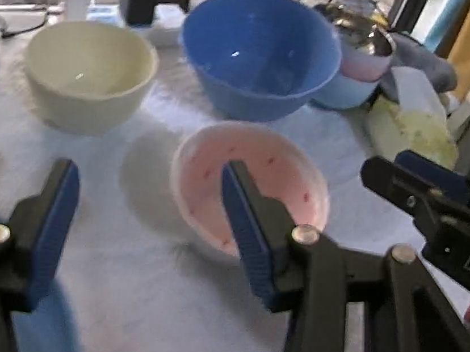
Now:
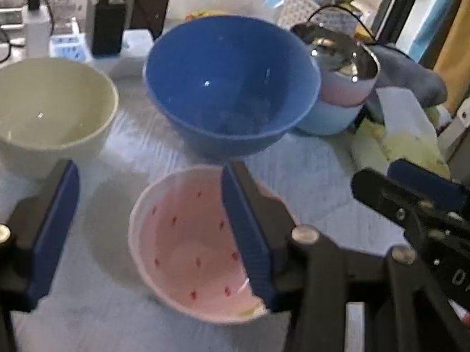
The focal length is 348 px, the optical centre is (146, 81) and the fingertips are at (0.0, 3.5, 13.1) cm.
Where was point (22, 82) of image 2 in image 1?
[65, 41]
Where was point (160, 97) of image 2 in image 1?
[196, 60]
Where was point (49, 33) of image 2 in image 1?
[86, 2]
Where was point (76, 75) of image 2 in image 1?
[115, 38]
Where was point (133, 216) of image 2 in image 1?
[173, 164]
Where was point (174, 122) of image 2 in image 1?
[207, 84]
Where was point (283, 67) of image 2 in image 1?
[307, 40]
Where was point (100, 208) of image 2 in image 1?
[136, 162]
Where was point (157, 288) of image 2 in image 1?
[195, 232]
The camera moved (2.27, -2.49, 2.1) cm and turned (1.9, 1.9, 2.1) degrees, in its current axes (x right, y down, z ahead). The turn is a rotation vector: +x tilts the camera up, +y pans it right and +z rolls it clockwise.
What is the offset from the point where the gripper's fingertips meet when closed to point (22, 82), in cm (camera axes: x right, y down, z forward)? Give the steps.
In image 1: (65, 41)
Lens distortion: too large to triangulate
Depth ≈ 31.2 cm
Right of the camera ≈ -11.6 cm
Down from the camera ≈ 0.1 cm
Offset = (right, down, depth) - fingertips = (-11.6, 0.1, 31.2) - (0.0, 3.5, 13.1) = (-11.6, -3.4, 18.1) cm
Would closing now pinch that exact spot? no
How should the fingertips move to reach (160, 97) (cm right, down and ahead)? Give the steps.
In image 1: (196, 60)
Lens distortion: small
With the camera's turn undone = (196, 60) rotated by (-1.9, -1.9, -2.1) degrees = (184, 70)
Disparity in y = 70 - 97 = -27 px
Pixels from centre = 70 - 81 = -11 px
Depth = (focal length × move down - pixels from centre × move ahead) / disparity = (348 × (-2.49) - (-11) × 2.1) / (-27) = (-866.52 - (-23.1)) / (-27) = -843.42 / (-27) = 31.2 cm
Right of the camera = (x - centre x) × depth / focal length = (160 - 146) × 31.2 / 348 = 1.3 cm
Down from the camera = (y - centre y) × depth / focal length = (97 - 81) × 31.2 / 348 = 1.4 cm
Offset = (right, down, depth) - fingertips = (1.3, 1.4, 31.2) - (0.0, 3.5, 13.1) = (1.3, -2.1, 18.1) cm
Would closing now pinch that exact spot? no
